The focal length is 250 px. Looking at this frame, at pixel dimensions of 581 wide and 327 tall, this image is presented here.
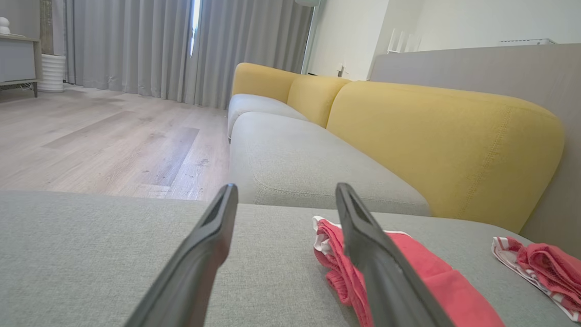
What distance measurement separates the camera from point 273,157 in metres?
0.755

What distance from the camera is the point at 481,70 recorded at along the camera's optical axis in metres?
1.046

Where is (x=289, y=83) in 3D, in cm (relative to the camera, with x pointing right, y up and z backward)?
(-1.0, 86.0, -271.8)

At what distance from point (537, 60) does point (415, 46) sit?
3.514 ft

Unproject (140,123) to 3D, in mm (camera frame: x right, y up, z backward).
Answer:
(-1230, 330, -2017)

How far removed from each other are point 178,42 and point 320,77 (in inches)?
83.61

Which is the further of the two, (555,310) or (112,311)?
(555,310)

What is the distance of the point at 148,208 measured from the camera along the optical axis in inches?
13.82

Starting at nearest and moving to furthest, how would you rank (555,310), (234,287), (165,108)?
(234,287) → (555,310) → (165,108)

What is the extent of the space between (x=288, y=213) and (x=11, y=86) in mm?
3197

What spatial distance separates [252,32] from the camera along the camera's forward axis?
3.282 meters

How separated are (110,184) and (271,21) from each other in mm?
3011

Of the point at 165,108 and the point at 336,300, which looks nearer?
the point at 336,300

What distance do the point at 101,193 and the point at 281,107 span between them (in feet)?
4.670

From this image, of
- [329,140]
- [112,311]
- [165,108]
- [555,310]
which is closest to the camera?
[112,311]

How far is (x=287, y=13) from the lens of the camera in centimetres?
330.8

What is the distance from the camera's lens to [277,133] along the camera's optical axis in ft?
3.452

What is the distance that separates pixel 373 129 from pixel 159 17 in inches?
123.09

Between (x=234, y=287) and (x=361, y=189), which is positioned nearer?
(x=234, y=287)

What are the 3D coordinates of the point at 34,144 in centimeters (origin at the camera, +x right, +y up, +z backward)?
(-135.5, 10.1, -124.8)

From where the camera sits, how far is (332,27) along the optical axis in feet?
8.786

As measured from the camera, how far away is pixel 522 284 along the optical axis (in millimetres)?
346

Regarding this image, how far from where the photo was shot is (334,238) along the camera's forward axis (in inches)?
10.15
